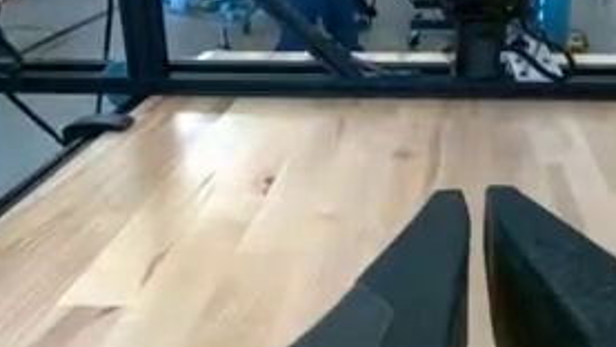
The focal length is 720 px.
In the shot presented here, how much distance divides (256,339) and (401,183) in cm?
21.7

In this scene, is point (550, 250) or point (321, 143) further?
point (321, 143)

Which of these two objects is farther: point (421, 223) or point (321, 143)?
point (321, 143)

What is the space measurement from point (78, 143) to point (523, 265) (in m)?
0.66

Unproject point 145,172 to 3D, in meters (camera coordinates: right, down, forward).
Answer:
(-0.132, -0.002, 0.626)

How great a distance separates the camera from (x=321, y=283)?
449 millimetres

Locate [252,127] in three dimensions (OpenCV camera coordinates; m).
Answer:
(-0.051, -0.045, 0.715)

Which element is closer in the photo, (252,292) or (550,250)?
(550,250)

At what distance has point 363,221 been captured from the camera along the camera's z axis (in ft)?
1.71

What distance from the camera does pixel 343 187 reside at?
1.883 ft

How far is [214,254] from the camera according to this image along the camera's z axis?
0.49 metres

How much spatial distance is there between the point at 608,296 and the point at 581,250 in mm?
12

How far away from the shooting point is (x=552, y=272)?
0.07m

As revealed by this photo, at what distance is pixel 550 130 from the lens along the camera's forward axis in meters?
0.66

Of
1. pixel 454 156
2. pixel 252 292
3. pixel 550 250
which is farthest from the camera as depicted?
pixel 454 156

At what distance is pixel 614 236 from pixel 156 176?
36.4cm

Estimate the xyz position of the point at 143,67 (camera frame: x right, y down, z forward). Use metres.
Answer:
(-0.178, -0.118, 0.824)

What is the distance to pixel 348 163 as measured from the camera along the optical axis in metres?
0.62

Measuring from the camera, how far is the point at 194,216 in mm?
546

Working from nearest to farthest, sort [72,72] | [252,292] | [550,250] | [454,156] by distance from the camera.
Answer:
[550,250] → [252,292] → [454,156] → [72,72]

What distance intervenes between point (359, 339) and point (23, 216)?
21.29 inches

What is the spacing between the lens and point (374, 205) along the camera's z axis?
1.776 feet

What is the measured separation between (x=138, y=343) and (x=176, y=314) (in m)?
0.03
